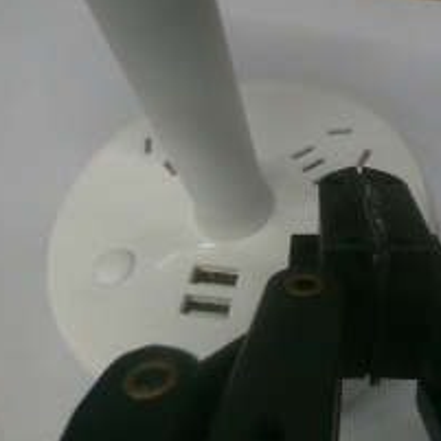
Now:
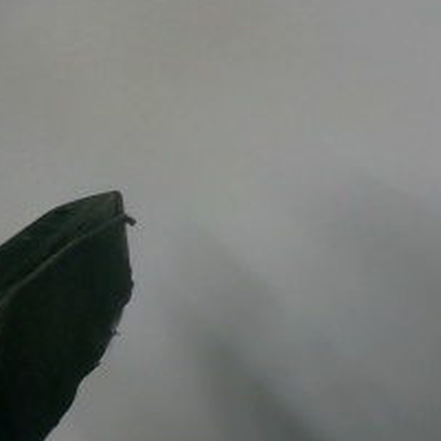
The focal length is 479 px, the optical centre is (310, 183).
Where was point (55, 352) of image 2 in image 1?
on the gripper
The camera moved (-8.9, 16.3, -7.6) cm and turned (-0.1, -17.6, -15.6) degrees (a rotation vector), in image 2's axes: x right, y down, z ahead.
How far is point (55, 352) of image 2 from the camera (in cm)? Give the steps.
Match in image 1: it moves with the camera, so can't triangulate
Depth by eye ≈ 6.5 cm
